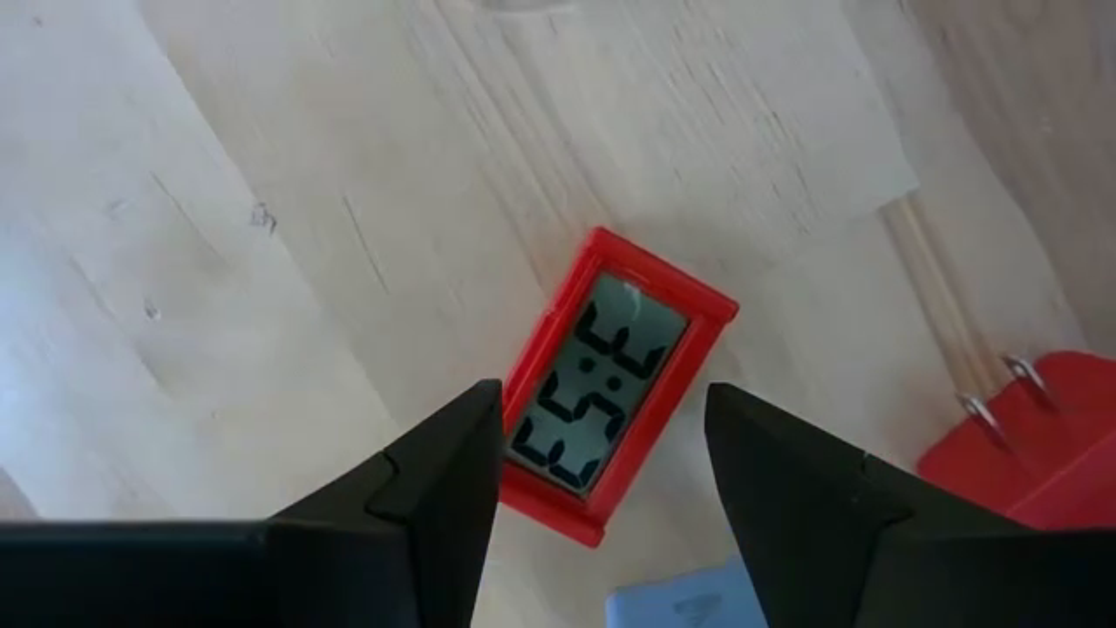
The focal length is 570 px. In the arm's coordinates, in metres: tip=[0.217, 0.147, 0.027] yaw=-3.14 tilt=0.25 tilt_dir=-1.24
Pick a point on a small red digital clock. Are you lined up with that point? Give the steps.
Small red digital clock: at (614, 384)
Where the gripper would land: (613, 391)
Offset right in the image ≈ 0.000 m
Offset up in the image ≈ 0.002 m
Image right, in the arm's axes = (cos(yaw), sin(yaw)) = (cos(-3.14), sin(-3.14)) = (-1.000, -0.002)
Image up, in the arm's axes = (-sin(yaw), cos(yaw)) = (0.002, -1.000)
Move = offset right * image right + offset up * image up = 0.000 * (-1.000, -0.002) + 0.002 * (0.002, -1.000) = (0.000, -0.002) m
Target = tip + move = (0.217, 0.147) + (0.000, -0.002) = (0.217, 0.145) m
Distance to move = sqrt(0.000^2 + (-0.002)^2) = 0.002 m
Lined up (within 0.02 m)? 0.002 < 0.02, so yes
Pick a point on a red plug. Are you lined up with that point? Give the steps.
Red plug: at (1031, 456)
Where the gripper would land: (613, 391)
Offset right in the image ≈ 0.091 m
Offset up in the image ≈ -0.012 m
Image right, in the arm's axes = (cos(yaw), sin(yaw)) = (cos(-3.14), sin(-3.14)) = (-1.000, -0.002)
Image up, in the arm's axes = (-sin(yaw), cos(yaw)) = (0.002, -1.000)
Move = offset right * image right + offset up * image up = 0.091 * (-1.000, -0.002) + (-0.012) * (0.002, -1.000) = (-0.091, 0.012) m
Target = tip + move = (0.217, 0.147) + (-0.091, 0.012) = (0.126, 0.159) m
Distance to move = sqrt((-0.091)^2 + 0.012^2) = 0.092 m
Lined up (within 0.02 m)? 0.092 >= 0.02, so no
